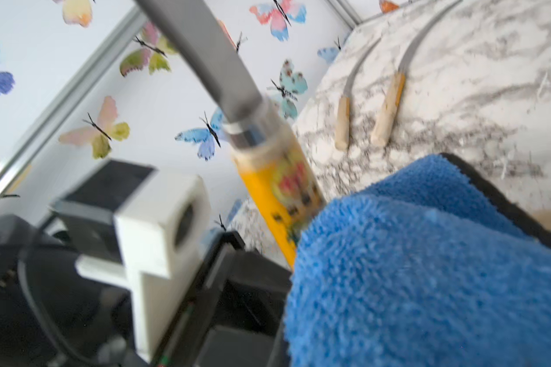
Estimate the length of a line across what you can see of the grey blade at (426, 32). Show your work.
True span: about 14.3 cm
Edges: (397, 70), (450, 4)
Apparent span = sqrt((450 - 397)^2 + (70 - 4)^2) = 85 px
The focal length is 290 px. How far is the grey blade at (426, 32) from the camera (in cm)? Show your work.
Depth = focal length * true span / apparent span = 290 * 14.3 / 85 = 48.8 cm
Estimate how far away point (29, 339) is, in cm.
13.8
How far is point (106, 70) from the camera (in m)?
0.57
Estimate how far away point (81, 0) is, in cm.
57.3
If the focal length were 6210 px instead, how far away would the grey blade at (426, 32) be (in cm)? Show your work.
Depth = focal length * true span / apparent span = 6210 * 14.3 / 85 = 1044.7 cm
